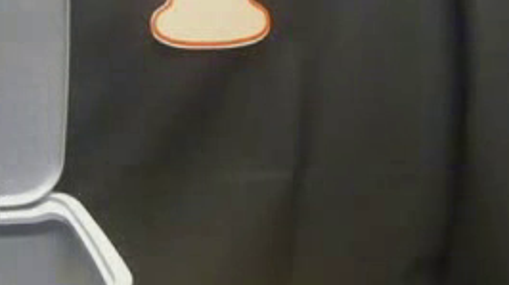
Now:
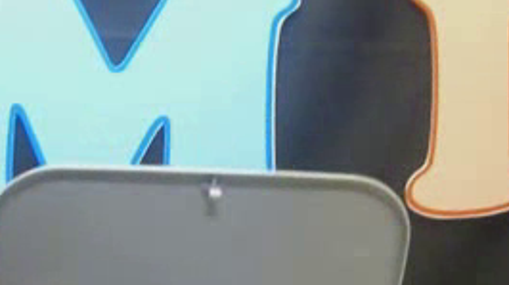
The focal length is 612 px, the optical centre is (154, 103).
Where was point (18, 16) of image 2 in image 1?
out of view
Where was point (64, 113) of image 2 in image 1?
out of view
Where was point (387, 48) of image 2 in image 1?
out of view
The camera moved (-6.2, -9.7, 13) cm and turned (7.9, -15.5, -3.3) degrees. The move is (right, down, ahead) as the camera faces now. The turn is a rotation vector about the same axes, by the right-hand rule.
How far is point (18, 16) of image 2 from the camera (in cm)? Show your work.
In image 1: out of view, so can't triangulate
Estimated depth: about 54.9 cm
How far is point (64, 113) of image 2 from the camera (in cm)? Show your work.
In image 1: out of view, so can't triangulate
Estimated depth: about 54.2 cm
